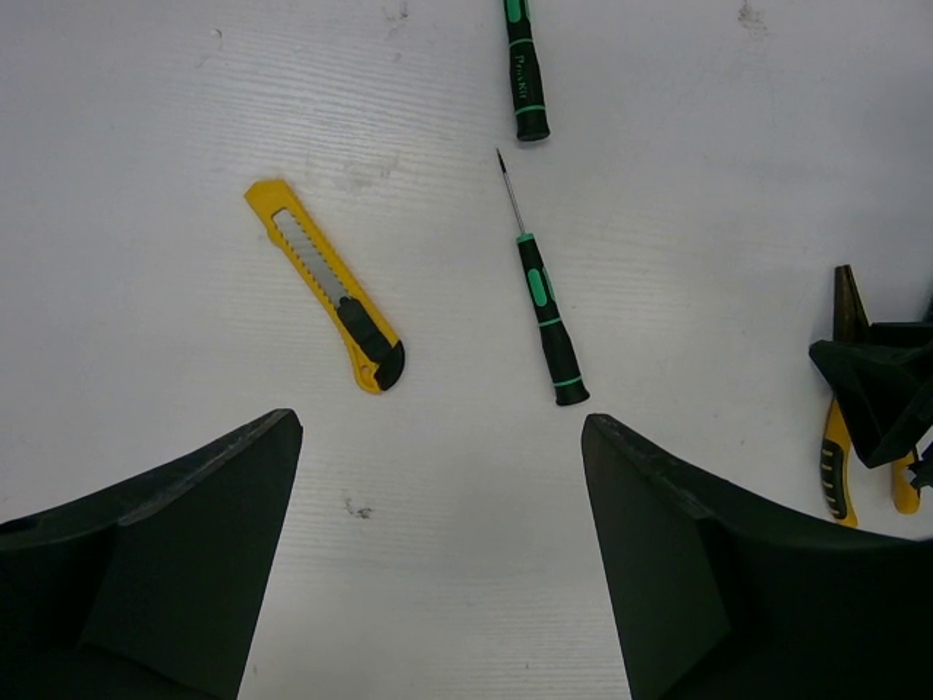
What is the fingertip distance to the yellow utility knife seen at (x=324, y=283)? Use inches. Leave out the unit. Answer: 7.1
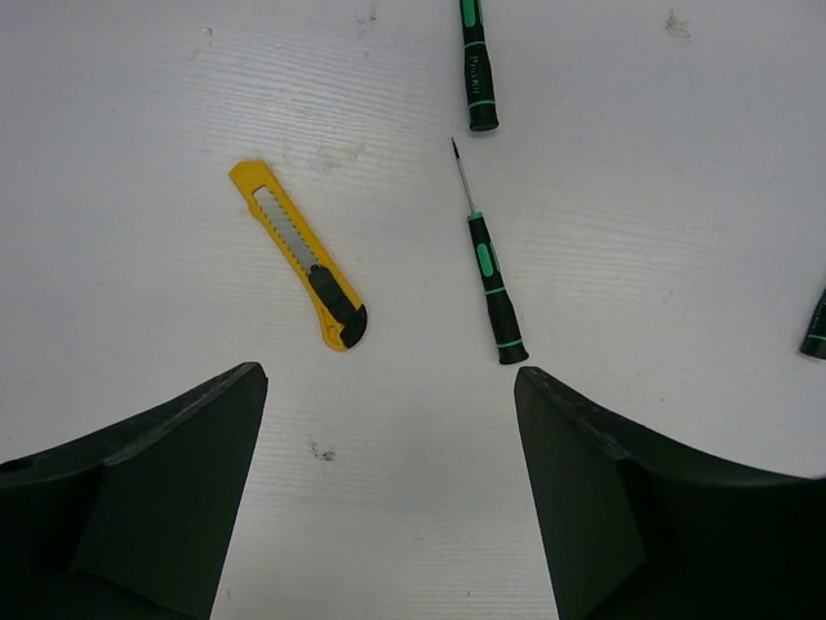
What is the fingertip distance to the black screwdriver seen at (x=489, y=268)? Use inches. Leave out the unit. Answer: 7.1
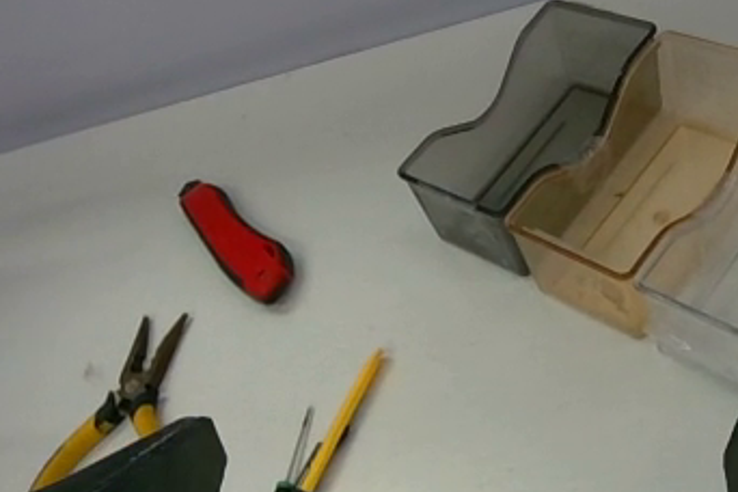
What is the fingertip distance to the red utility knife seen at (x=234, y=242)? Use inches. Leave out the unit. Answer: 17.5
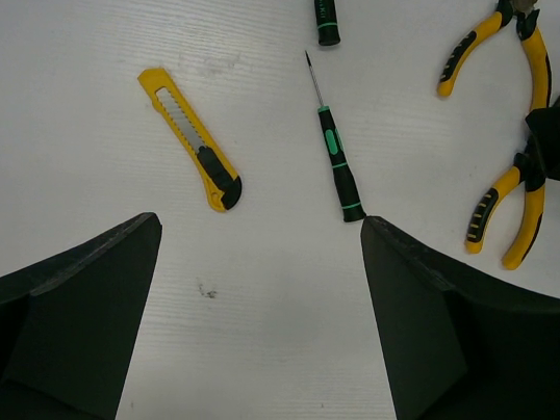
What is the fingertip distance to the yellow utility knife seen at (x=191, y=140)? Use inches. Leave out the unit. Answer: 7.6
